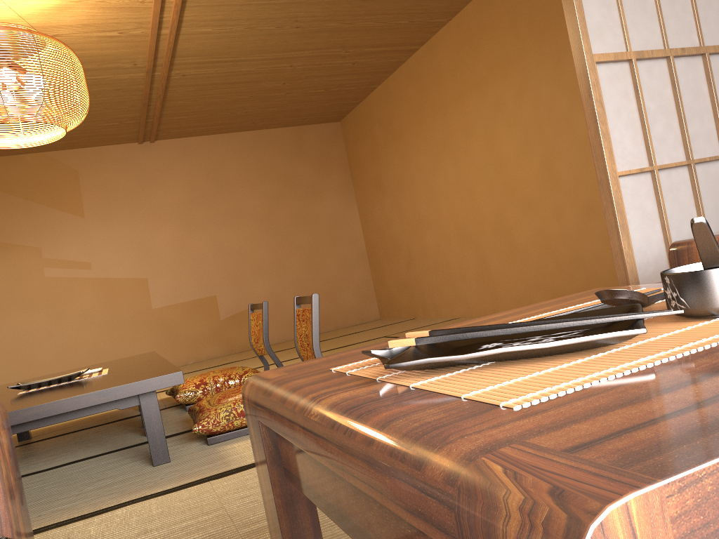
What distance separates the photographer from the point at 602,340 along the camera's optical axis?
1.32ft

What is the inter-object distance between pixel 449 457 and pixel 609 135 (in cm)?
147

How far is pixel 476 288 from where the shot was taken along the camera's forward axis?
556cm

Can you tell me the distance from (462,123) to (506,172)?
27.6 inches

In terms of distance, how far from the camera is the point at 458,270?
19.0 feet

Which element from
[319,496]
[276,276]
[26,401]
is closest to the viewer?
[319,496]

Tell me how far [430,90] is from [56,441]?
4.12 metres

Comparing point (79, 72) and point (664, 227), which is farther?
point (79, 72)

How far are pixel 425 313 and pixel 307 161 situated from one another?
7.97 ft

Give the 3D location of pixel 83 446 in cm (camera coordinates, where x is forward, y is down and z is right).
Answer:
(322, 85, -143)

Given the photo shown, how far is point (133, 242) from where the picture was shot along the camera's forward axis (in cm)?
674

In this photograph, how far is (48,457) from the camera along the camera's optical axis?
314cm

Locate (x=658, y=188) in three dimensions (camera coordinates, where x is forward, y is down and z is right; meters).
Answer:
(1.60, -0.24, 0.77)

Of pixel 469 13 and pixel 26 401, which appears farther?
pixel 469 13

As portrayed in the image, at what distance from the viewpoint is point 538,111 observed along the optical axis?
4.37m

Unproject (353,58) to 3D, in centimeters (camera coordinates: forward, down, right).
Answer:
(557, -200, -5)

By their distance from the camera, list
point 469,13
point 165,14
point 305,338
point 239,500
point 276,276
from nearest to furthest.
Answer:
point 239,500 < point 305,338 < point 165,14 < point 469,13 < point 276,276

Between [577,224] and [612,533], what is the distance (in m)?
4.31

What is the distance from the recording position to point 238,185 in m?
7.19

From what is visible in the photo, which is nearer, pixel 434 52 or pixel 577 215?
pixel 577 215

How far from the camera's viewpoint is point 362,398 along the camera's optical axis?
43cm

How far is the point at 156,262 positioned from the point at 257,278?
44.1 inches

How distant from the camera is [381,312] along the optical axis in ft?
25.1
